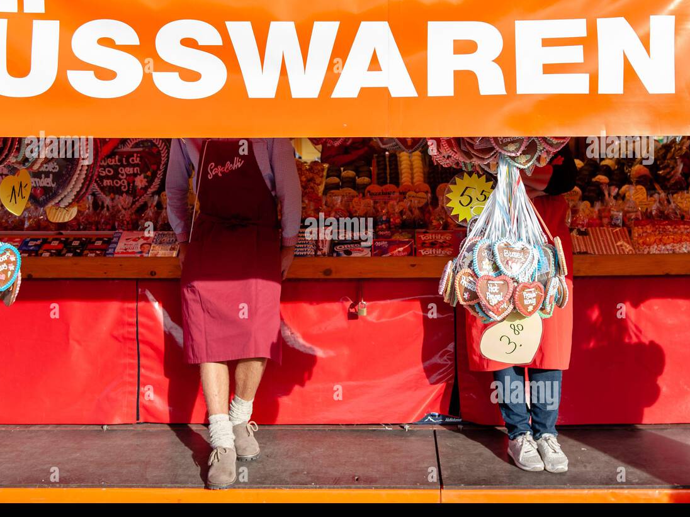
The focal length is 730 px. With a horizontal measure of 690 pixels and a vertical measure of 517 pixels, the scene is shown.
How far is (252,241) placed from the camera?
385cm

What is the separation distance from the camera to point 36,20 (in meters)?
2.74

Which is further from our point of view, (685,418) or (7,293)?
(685,418)

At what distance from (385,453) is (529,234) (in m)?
1.52

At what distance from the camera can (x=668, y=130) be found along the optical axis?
273 centimetres

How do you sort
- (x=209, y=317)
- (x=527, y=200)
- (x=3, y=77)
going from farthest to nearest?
1. (x=209, y=317)
2. (x=527, y=200)
3. (x=3, y=77)

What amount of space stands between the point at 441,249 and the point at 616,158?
1.62 metres

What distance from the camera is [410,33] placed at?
2755mm

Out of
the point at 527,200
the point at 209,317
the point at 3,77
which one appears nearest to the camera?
the point at 3,77

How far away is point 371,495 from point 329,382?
1056 millimetres

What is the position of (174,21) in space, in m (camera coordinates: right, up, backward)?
(-0.65, 0.90, -2.75)

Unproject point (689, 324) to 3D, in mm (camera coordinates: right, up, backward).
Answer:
(2048, -392, -4354)

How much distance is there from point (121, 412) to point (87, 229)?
1.21 metres

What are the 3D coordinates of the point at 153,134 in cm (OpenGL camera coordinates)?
(-73, 47, -276)

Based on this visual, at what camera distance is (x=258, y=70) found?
275cm

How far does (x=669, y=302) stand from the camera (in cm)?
434

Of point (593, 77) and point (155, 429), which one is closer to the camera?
point (593, 77)

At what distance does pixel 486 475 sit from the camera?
365 cm

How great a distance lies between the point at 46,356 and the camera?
175 inches

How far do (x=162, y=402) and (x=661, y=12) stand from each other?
11.2 feet

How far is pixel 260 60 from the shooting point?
2750 millimetres

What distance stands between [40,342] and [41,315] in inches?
6.6

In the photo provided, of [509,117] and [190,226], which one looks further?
[190,226]
